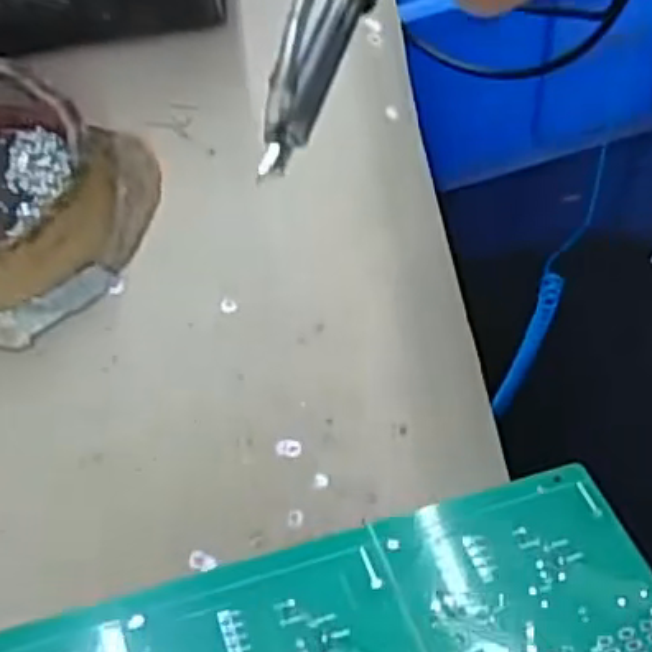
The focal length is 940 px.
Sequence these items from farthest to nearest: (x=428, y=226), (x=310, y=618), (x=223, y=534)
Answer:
(x=428, y=226) → (x=223, y=534) → (x=310, y=618)

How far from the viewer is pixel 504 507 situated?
0.629 ft

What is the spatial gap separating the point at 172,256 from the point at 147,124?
0.192ft

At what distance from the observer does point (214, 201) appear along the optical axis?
383 millimetres

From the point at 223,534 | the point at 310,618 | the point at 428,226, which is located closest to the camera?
the point at 310,618

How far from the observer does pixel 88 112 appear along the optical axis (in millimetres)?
402

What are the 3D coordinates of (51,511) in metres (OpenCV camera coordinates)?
(-0.096, 0.067, 0.345)

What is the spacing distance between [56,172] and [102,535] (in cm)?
14.2

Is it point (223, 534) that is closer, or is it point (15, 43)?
point (223, 534)

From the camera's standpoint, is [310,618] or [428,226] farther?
[428,226]

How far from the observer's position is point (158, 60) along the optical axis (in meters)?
0.409

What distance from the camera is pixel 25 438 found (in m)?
0.355

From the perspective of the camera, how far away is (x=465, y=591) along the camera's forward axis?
17.7cm

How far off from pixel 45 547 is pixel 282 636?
192 mm

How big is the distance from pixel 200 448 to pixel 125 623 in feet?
0.565

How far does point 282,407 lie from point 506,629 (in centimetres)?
18.4

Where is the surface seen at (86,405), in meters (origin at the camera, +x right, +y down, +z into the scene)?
(-0.086, 0.031, 0.357)

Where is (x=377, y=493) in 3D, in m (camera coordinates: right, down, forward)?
(0.019, 0.061, 0.335)

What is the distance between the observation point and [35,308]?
36.7 centimetres

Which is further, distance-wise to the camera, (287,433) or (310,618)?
(287,433)

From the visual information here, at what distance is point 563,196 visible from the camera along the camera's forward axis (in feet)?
3.308

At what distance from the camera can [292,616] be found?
0.174 m

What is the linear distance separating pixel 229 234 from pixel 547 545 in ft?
0.731
